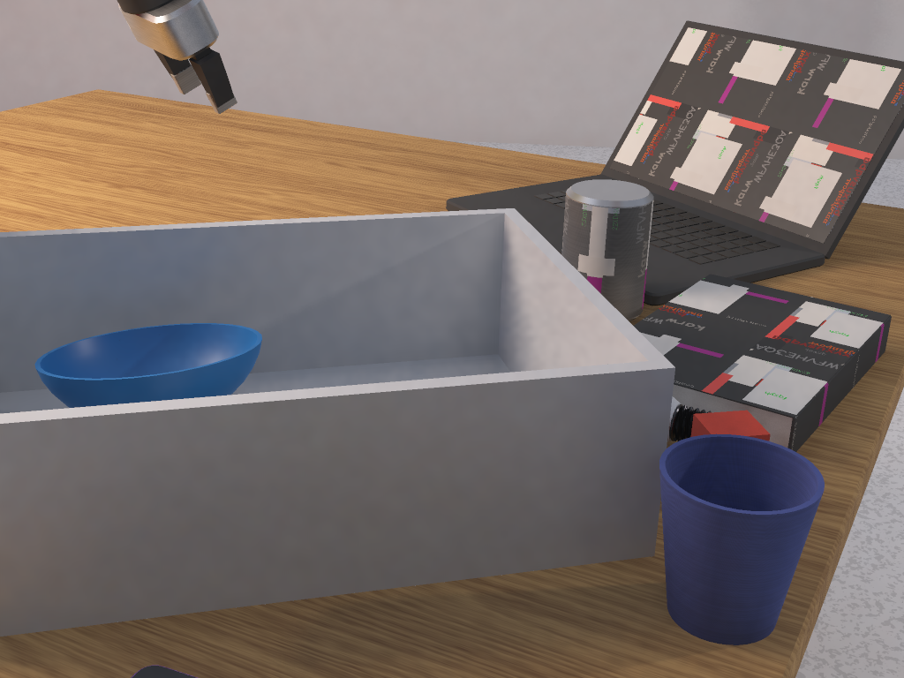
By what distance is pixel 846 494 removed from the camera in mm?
748

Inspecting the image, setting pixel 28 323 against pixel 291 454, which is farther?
pixel 28 323

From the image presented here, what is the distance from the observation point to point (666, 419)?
0.642 meters

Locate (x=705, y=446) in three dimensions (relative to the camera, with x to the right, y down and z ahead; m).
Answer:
(0.137, 0.058, 0.631)

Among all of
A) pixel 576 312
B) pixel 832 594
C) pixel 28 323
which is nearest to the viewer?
pixel 576 312

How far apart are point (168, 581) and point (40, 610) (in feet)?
0.212

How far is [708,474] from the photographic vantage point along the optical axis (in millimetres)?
636

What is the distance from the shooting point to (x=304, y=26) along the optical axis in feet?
13.497

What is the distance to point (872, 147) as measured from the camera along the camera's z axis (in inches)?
45.68

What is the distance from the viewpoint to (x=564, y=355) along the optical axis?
30.45 inches

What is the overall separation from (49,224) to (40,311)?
0.419 m

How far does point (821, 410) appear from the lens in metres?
0.830

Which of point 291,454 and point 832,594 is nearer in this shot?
point 291,454

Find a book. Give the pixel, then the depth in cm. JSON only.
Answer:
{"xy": [765, 352], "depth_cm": 87.4}

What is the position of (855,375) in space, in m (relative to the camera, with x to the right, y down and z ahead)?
(0.309, 0.028, 0.895)

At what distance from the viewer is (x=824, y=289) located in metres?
1.098

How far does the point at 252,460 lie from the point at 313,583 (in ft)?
0.274

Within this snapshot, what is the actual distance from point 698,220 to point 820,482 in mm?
692

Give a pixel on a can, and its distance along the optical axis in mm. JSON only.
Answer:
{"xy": [610, 239], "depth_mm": 967}
